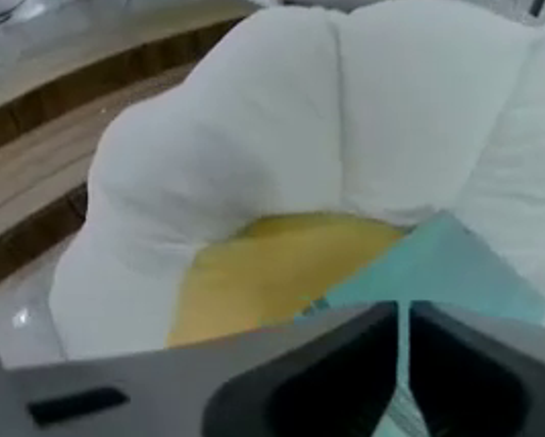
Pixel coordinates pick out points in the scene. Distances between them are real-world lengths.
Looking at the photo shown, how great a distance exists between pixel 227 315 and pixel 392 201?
0.766 feet

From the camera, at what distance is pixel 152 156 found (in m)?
0.370

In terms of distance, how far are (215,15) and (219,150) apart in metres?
0.886

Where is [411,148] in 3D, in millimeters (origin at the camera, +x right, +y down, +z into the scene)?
(162, -83, 337)

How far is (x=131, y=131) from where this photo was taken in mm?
386

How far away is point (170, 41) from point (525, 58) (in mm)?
975

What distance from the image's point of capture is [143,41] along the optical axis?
875 mm

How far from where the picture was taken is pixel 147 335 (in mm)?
336

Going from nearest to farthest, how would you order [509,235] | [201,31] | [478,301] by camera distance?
[478,301], [509,235], [201,31]

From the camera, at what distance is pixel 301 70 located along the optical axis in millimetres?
353

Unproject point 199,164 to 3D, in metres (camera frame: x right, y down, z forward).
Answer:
(-0.084, -0.059, 0.365)

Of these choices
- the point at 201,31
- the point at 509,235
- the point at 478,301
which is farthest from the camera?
the point at 201,31

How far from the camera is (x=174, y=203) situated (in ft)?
1.218

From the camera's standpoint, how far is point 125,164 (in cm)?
37.6

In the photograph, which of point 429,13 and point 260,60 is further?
point 260,60

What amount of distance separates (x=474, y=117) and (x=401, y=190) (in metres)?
0.132

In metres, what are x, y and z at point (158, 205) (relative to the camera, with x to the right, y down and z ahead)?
(-0.129, -0.012, 0.371)

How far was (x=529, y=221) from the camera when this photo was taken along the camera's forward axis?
0.272 meters

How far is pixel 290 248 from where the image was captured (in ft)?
1.178

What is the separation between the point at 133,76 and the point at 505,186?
1.014 m

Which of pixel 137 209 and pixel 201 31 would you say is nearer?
pixel 137 209

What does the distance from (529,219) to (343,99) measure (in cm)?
27.5
